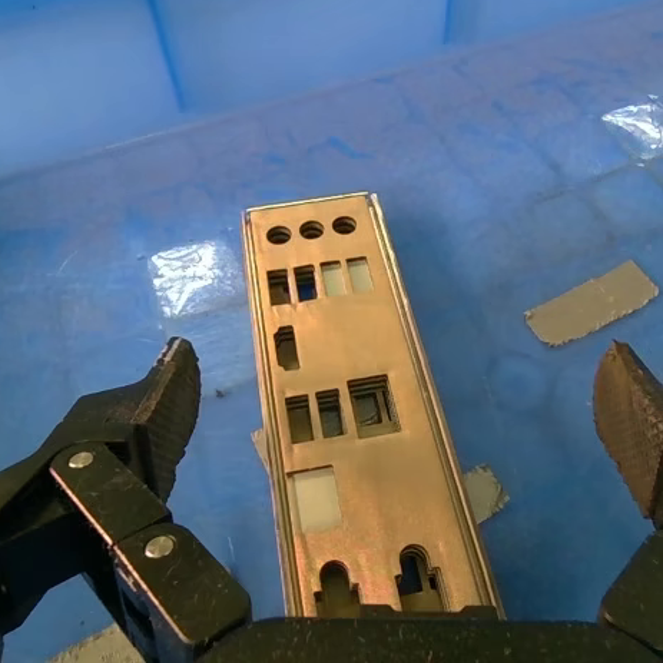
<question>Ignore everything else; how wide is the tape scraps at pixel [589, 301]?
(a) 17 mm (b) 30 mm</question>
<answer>(a)</answer>
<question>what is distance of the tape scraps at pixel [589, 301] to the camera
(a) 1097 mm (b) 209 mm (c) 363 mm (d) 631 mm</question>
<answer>(b)</answer>
